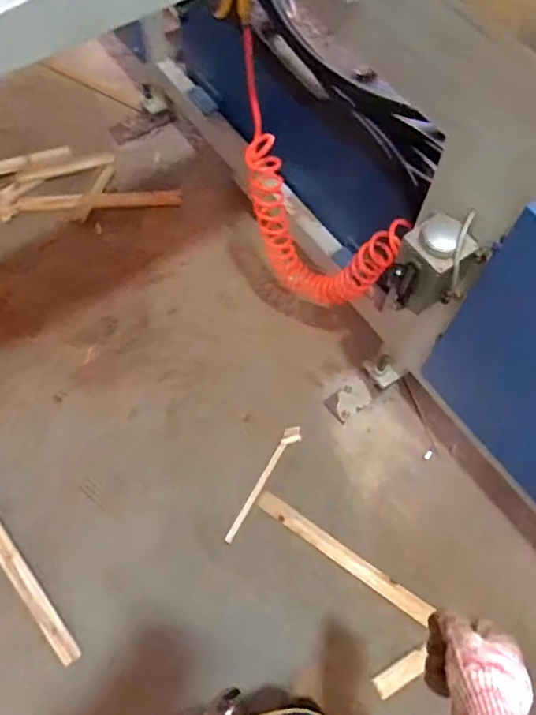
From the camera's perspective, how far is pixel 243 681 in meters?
1.10

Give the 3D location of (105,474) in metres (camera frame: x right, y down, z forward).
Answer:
(-0.371, 0.267, 1.284)

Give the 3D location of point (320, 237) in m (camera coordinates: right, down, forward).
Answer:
(0.122, -0.280, 1.311)

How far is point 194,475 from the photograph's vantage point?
1.28 meters

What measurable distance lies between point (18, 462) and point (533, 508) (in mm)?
1148

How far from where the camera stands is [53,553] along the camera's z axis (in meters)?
1.20

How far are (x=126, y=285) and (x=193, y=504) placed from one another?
2.076ft

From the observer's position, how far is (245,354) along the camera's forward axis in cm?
142.1

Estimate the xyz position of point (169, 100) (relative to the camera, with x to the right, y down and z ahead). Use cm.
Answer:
(-29.6, -76.8, 168.6)

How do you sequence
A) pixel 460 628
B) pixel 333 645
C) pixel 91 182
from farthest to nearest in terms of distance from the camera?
pixel 91 182, pixel 333 645, pixel 460 628

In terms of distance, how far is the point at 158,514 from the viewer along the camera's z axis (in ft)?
4.09

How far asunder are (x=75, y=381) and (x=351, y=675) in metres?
0.90

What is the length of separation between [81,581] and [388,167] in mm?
1079

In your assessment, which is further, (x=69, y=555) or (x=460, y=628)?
(x=69, y=555)

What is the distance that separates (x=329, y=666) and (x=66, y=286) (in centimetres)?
110.8

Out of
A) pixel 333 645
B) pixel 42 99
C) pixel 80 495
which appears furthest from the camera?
pixel 42 99

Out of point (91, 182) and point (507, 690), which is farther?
point (91, 182)

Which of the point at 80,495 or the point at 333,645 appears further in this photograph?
the point at 80,495

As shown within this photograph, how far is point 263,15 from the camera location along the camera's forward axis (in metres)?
1.14

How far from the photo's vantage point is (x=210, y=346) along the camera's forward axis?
1440 millimetres

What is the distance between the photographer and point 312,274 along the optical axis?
1258mm

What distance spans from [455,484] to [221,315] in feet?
2.34

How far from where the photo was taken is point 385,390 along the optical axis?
138.5 centimetres
